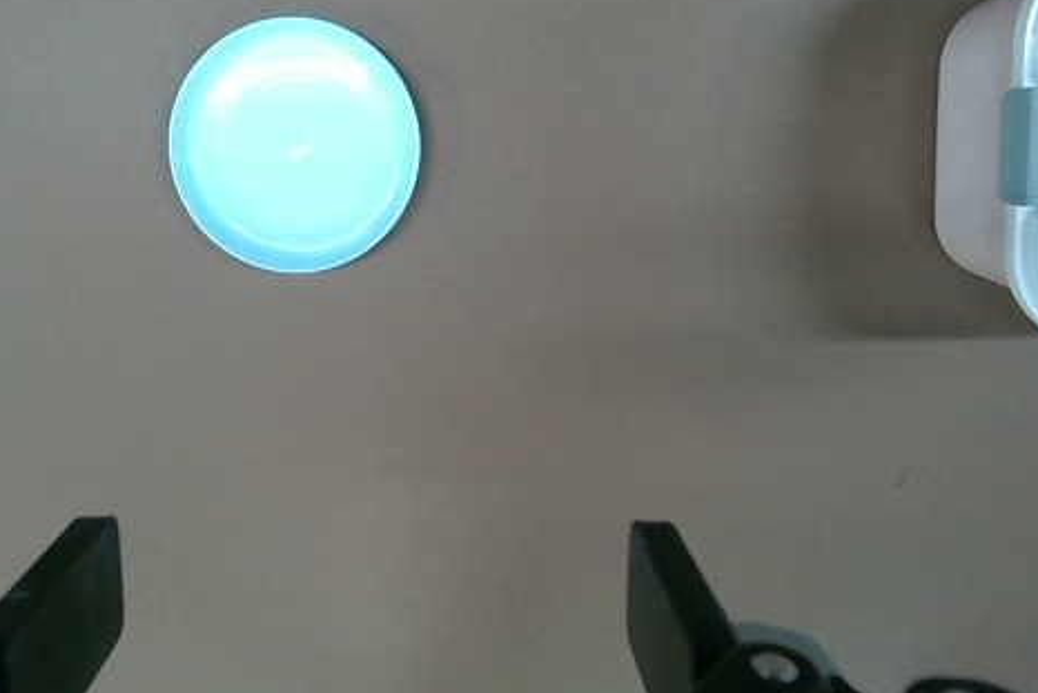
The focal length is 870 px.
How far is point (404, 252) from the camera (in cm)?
65.1
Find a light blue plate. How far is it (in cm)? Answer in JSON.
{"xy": [295, 132], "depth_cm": 63.7}
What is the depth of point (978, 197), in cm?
53.9
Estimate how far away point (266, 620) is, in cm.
70.0
